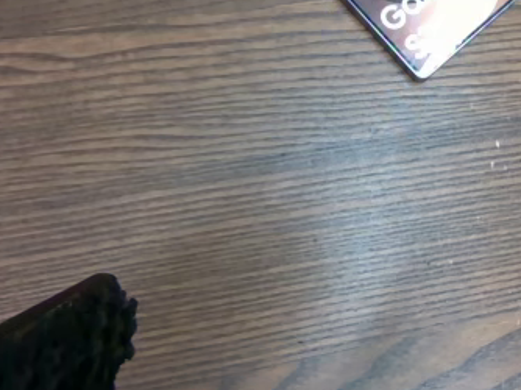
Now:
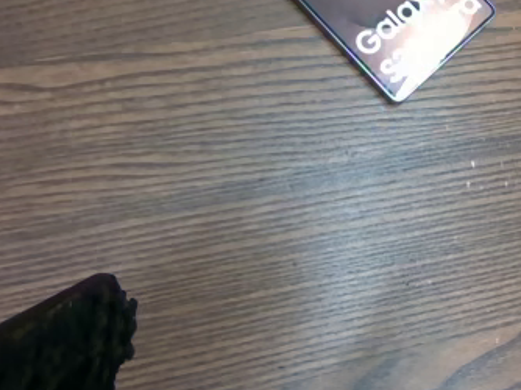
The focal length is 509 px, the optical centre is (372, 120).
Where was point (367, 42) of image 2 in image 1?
[392, 18]
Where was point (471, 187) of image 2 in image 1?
[495, 168]
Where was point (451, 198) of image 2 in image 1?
[475, 178]
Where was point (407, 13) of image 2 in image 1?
out of view
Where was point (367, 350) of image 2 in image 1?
[387, 327]
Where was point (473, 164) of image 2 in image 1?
[497, 144]
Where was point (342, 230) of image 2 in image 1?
[363, 207]
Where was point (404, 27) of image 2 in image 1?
[430, 2]
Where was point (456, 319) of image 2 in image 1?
[477, 299]
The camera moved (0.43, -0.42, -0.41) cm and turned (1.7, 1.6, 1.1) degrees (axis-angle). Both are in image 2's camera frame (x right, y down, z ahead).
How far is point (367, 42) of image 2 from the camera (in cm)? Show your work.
In image 1: (392, 18)
Lens distortion: small
Without the rotation = (392, 18) rotated by (-1.7, -1.6, -1.1) degrees = (376, 33)
Disparity in x = 376 - 367 = 9 px, too small to triangulate
Depth by eye ≈ 25.8 cm
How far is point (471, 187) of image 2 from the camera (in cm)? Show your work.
In image 1: (495, 168)
Lens distortion: small
Without the rotation = (495, 168) rotated by (-1.7, -1.6, -1.1) degrees = (481, 181)
Disparity in x = 481 - 471 = 10 px
Pixels from centre = 481 - 372 = 109 px
Depth = (focal length × move right - pixels from centre × move ahead) / disparity = (509 × 0.43 - 109 × (-0.41)) / 10 = (218.87 - (-44.69)) / 10 = 263.56 / 10 = 26.4 cm
